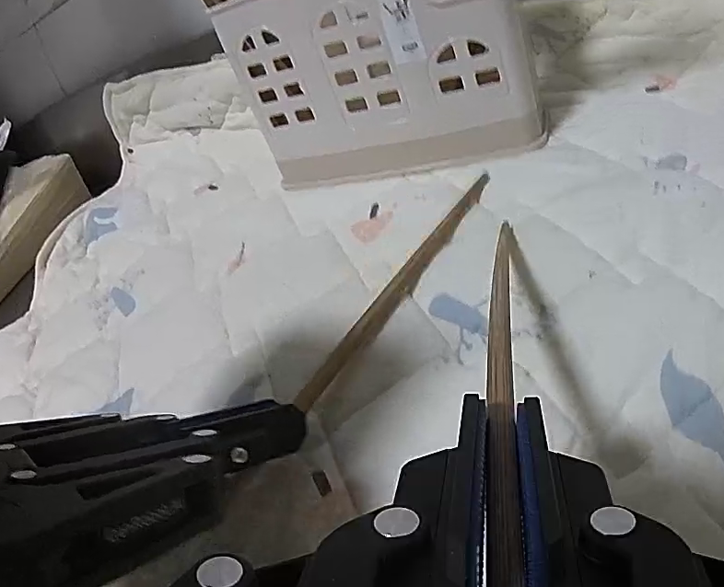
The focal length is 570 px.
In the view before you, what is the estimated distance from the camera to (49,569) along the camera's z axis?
0.330 feet

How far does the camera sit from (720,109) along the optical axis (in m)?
0.292

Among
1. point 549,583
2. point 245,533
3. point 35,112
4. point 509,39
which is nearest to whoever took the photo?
point 549,583

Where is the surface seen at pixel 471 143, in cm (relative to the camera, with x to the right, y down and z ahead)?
(6.5, -9.2, 33.7)

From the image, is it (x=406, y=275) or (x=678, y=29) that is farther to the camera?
(x=678, y=29)

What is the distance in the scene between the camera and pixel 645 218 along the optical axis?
0.243 m

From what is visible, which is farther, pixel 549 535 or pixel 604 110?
pixel 604 110

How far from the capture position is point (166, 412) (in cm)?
27.0

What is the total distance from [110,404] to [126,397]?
0.012 m

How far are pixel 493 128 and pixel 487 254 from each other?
0.103 meters

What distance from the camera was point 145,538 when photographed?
114 millimetres

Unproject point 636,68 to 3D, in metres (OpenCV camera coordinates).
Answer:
(0.189, -0.162, 0.347)

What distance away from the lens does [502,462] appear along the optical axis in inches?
4.32

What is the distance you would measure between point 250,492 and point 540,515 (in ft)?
0.515

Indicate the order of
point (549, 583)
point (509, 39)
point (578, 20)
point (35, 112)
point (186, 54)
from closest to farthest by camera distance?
point (549, 583)
point (509, 39)
point (578, 20)
point (186, 54)
point (35, 112)

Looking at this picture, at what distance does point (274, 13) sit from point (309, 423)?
0.236 meters

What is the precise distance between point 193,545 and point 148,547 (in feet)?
0.316

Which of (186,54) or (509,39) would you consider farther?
(186,54)

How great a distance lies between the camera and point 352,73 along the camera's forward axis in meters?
0.325

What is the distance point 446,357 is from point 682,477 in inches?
4.18

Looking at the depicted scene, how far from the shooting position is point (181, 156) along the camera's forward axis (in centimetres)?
52.3

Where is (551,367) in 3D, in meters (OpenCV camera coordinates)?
(0.069, 0.028, 0.201)

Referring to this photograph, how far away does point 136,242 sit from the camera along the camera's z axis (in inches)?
17.28
